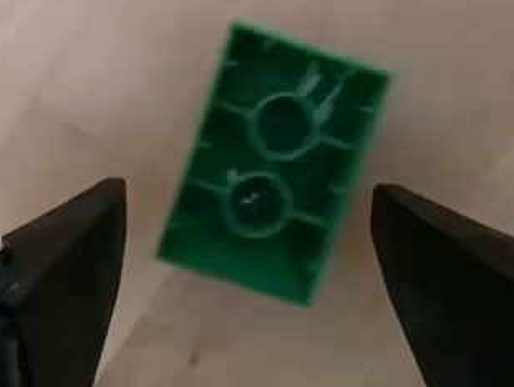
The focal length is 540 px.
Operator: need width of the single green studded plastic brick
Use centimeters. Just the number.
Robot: 3.5
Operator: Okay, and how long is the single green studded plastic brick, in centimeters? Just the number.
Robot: 5.4
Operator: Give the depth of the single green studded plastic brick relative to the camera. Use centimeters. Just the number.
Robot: 11.6
